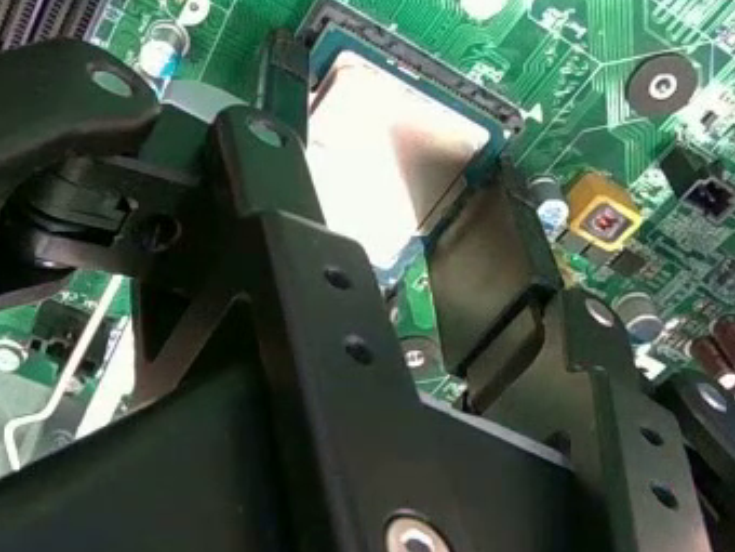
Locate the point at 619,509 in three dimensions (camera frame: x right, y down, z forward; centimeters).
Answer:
(2.5, 2.4, 8.7)

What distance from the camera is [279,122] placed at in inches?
4.69

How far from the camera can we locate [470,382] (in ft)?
0.45

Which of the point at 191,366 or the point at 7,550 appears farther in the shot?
the point at 191,366

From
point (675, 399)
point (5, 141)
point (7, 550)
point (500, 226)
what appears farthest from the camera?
point (500, 226)

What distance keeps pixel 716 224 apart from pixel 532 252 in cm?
5.2

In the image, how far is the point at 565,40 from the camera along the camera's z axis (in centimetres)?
14.5

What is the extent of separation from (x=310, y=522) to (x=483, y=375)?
0.07 m

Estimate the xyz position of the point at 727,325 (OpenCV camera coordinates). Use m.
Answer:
(0.076, 0.011, 0.184)

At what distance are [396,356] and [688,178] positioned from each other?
0.09 m

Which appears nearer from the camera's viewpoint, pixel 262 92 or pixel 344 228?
pixel 262 92

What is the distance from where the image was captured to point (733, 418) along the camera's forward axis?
129 mm

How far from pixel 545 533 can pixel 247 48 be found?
9.3 centimetres

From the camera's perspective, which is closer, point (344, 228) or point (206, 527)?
point (206, 527)

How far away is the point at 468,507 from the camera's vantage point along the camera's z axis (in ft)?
0.28

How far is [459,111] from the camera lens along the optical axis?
14.8 cm

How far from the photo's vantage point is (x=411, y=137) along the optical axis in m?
0.15

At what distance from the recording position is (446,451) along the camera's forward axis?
0.09 m

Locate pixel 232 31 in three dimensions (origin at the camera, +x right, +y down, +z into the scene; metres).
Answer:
(-0.022, -0.040, 0.141)

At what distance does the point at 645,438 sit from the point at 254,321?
0.156 feet

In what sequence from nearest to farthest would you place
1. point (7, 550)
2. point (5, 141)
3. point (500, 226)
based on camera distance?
point (7, 550) < point (5, 141) < point (500, 226)

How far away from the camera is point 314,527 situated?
67mm
